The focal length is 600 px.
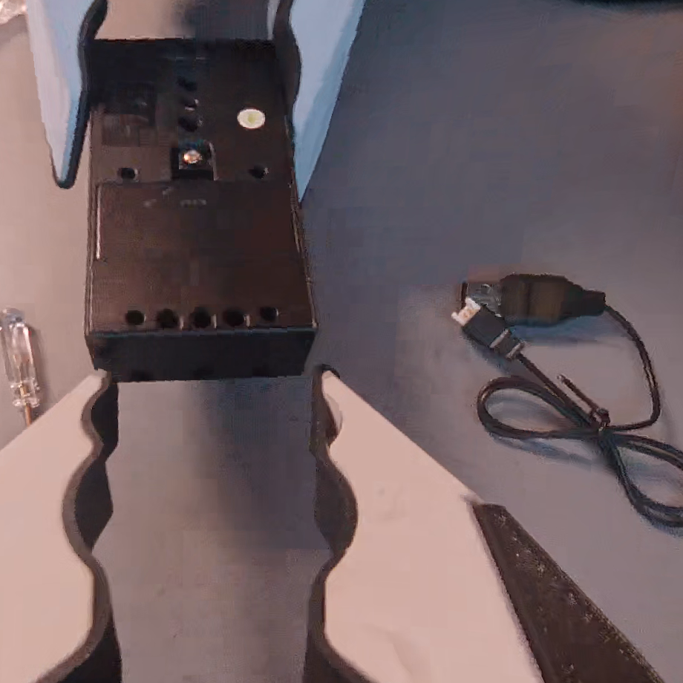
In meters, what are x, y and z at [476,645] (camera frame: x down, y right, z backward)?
(0.037, 0.016, -0.072)

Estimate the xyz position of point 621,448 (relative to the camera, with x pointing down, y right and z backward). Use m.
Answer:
(0.039, 0.088, -0.216)

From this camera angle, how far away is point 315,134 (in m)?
0.198

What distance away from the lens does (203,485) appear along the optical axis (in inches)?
7.01

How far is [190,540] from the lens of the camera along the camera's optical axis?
16.9cm

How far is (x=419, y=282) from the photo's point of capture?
9.08 inches

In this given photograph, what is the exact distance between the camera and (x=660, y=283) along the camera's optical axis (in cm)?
25.2

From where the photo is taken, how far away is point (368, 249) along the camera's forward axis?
0.233m

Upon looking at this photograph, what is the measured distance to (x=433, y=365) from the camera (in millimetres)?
216

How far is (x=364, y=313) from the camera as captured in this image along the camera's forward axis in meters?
0.220

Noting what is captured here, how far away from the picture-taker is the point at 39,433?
10.1cm
